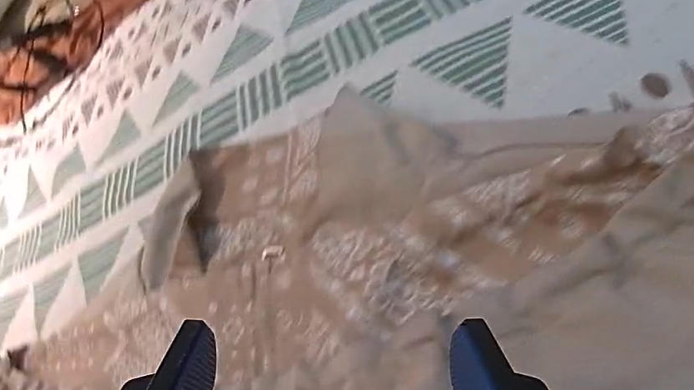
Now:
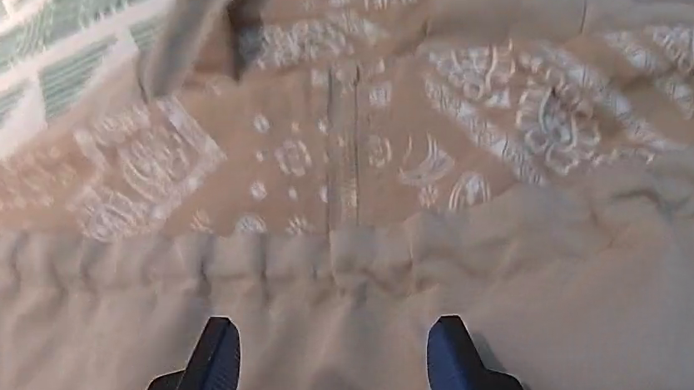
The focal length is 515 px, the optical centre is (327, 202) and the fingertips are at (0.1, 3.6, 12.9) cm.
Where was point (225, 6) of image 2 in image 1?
[186, 215]
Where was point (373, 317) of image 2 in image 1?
out of view
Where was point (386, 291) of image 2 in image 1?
out of view
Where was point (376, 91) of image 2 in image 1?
[281, 276]
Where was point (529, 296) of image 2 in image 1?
out of view
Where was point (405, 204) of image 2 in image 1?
[297, 358]
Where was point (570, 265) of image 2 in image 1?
out of view
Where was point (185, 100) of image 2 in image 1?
[168, 290]
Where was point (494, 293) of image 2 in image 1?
out of view
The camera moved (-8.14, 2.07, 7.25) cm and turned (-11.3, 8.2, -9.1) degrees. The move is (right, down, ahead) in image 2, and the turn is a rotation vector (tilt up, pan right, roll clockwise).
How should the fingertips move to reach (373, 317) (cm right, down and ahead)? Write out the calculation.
In image 1: out of view, so can't triangulate
Depth by eye ≈ 15.4 cm
Right of the camera = (x − centre x) × depth / focal length = (373 − 327) × 15.4 / 515 = 1.4 cm
Down from the camera = (y − centre y) × depth / focal length = (317 − 202) × 15.4 / 515 = 3.4 cm
From the fingertips = (right, down, depth) − fingertips = (1.4, 3.4, 15.4) − (0.1, 3.6, 12.9) = (1.3, -0.2, 2.5) cm
Would closing now pinch that exact spot? no
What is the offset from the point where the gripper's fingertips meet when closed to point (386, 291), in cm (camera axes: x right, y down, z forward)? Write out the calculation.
In image 1: out of view, so can't triangulate
Depth by eye ≈ 15.6 cm
Right of the camera = (x − centre x) × depth / focal length = (386 − 327) × 15.6 / 515 = 1.8 cm
Down from the camera = (y − centre y) × depth / focal length = (291 − 202) × 15.6 / 515 = 2.7 cm
From the fingertips = (right, down, depth) − fingertips = (1.8, 2.7, 15.6) − (0.1, 3.6, 12.9) = (1.7, -0.9, 2.7) cm
Would closing now pinch that exact spot? no
